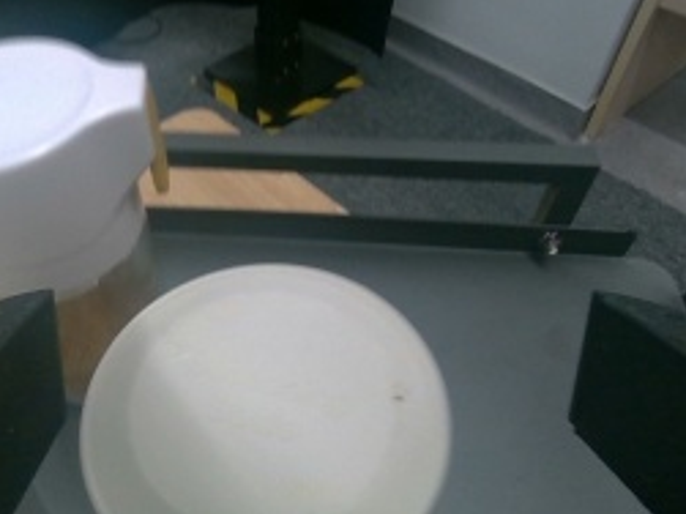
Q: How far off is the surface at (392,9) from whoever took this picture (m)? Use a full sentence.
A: The distance between the lens and the surface at (392,9) is 1.906 meters.
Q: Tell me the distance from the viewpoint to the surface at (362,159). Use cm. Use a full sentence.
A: The z-distance from the camera to the surface at (362,159) is 36.6 centimeters.
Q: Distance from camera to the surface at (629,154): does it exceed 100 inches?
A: No
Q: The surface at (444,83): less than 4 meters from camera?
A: Yes
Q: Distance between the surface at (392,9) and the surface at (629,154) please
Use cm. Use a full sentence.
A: Between the surface at (392,9) and the surface at (629,154), the distance is 81.3 centimeters.
